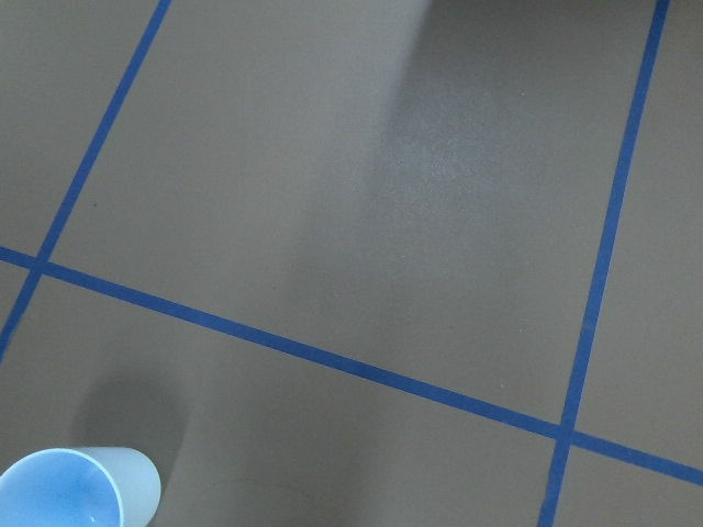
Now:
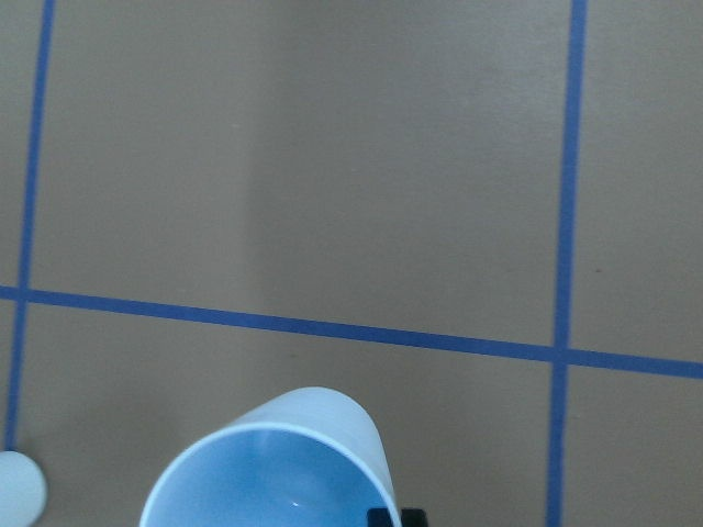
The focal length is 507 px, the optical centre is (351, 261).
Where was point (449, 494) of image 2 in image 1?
out of view
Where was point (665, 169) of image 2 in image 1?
[213, 154]
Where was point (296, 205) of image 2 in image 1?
out of view
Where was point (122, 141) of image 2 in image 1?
out of view
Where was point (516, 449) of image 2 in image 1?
[40, 351]
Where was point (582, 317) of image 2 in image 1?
[122, 254]
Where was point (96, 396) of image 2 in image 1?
out of view
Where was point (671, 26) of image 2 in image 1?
[246, 55]
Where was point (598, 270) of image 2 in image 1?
[143, 220]
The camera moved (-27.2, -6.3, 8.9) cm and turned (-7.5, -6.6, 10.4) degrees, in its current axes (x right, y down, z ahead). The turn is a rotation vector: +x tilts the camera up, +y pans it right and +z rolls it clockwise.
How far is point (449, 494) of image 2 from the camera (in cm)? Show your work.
Same point in image 1: out of view, so can't triangulate
Estimated depth ≈ 31.2 cm
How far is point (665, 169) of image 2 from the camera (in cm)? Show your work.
Same point in image 1: (213, 154)
Lens distortion: small
Corrected for the turn = (213, 154) rotated by (7.5, 6.6, -10.4) degrees = (247, 109)
Disparity in x = 247 − 665 = -418 px
Pixels from centre = 247 − 351 = -104 px
Depth = (focal length × move right − pixels from centre × move ahead) ÷ disparity = (507 × (-27.2) − (-104) × 8.9) ÷ (-418) = (-13790.4 − (-925.6)) ÷ (-418) = -12864.8 ÷ (-418) = 30.8 cm
